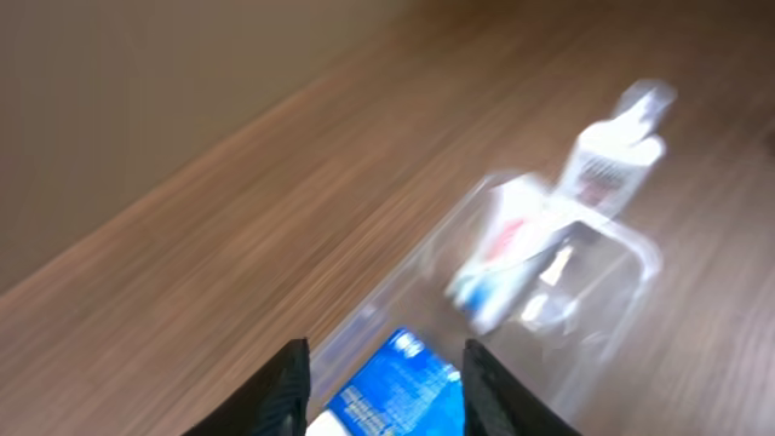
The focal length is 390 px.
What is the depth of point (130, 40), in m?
0.37
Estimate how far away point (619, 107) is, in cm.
46.5
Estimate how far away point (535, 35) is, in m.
0.56
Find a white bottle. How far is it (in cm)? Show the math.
Location: (618, 149)
Opposite edges: (593, 124), (651, 166)
Size in pixels = √((651 - 593)² + (166 - 124)²) = 72 px
Physical size ≈ 5.5 cm
Distance from the camera = focal length × physical size / size in pixels = 390 × 5.5 / 72 = 29.8 cm
